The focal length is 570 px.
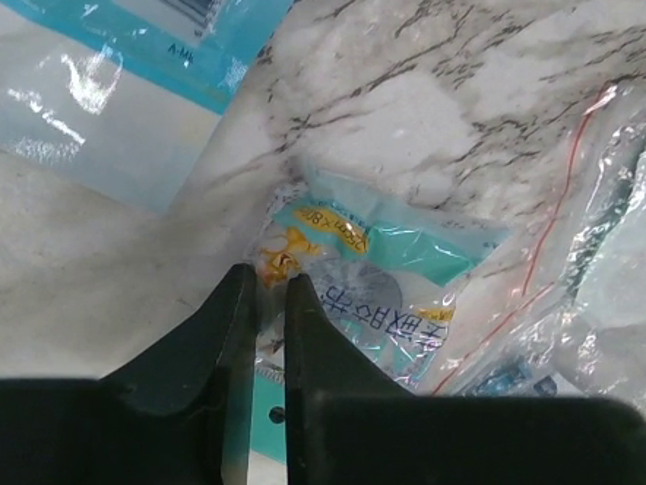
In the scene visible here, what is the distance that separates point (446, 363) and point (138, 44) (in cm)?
14.0

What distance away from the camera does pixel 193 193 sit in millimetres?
137

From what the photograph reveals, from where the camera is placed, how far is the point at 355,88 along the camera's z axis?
13.4 cm

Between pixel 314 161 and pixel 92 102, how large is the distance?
5.5cm

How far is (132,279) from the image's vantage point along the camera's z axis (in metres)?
0.14

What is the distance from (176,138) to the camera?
117 mm

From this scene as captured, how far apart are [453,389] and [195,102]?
0.13 meters

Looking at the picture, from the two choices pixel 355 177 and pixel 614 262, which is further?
pixel 614 262

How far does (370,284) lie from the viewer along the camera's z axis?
0.15 meters

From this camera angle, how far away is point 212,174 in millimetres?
136

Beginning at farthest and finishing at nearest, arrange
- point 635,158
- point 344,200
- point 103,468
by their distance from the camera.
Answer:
1. point 635,158
2. point 344,200
3. point 103,468

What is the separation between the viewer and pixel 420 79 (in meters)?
0.14

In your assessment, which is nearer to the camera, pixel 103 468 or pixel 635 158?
pixel 103 468

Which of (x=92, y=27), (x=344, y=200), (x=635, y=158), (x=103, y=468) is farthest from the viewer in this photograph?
(x=635, y=158)

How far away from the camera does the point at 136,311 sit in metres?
0.15

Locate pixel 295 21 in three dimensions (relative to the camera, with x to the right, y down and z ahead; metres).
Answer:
(-0.006, -0.048, 0.122)

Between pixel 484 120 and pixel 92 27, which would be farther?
pixel 484 120

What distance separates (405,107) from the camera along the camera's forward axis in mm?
141

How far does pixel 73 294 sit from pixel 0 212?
0.091 ft

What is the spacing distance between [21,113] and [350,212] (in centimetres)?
7.4

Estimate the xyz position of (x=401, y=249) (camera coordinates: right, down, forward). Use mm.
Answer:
(19, 1, 141)

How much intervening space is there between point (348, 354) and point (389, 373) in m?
0.07

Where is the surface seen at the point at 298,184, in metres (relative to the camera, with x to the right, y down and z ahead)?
(-0.006, -0.015, 0.143)
